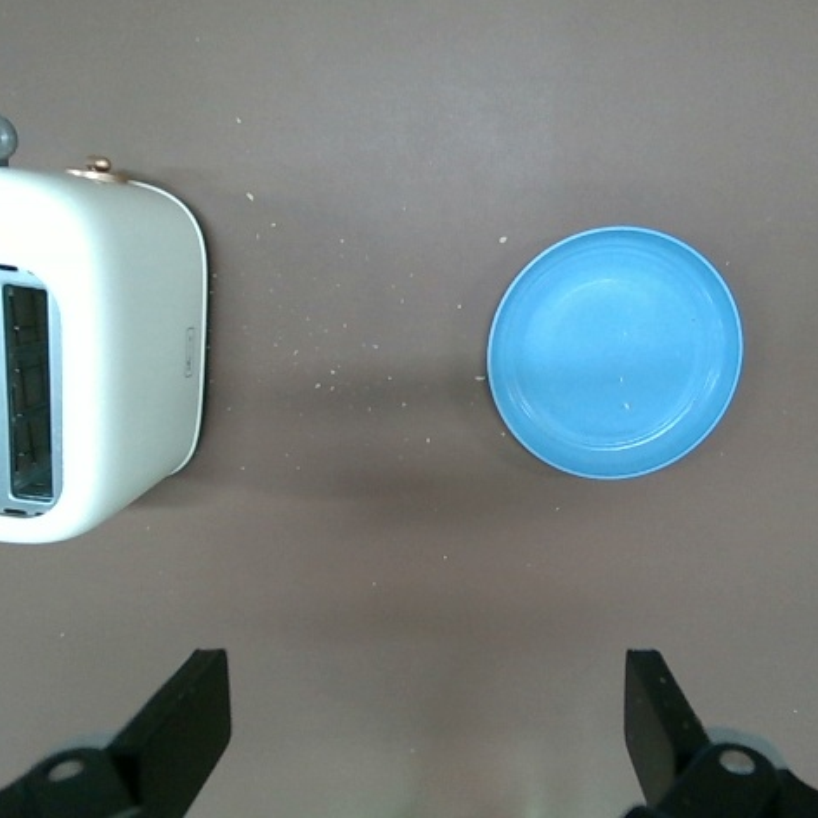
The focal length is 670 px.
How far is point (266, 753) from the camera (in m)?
0.64
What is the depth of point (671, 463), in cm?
54.9
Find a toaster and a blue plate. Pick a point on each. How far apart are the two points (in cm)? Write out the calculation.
Toaster: at (59, 281), depth ≈ 36.9 cm
Blue plate: at (614, 337), depth ≈ 54.0 cm
Gap across the image ≈ 34.3 cm
Depth gap = 54.0 - 36.9 = 17.1 cm
Total distance = √(gap across the image² + depth gap²) = √(34.3² + 17.1²) = 38.3 cm
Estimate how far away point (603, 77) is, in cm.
49.7
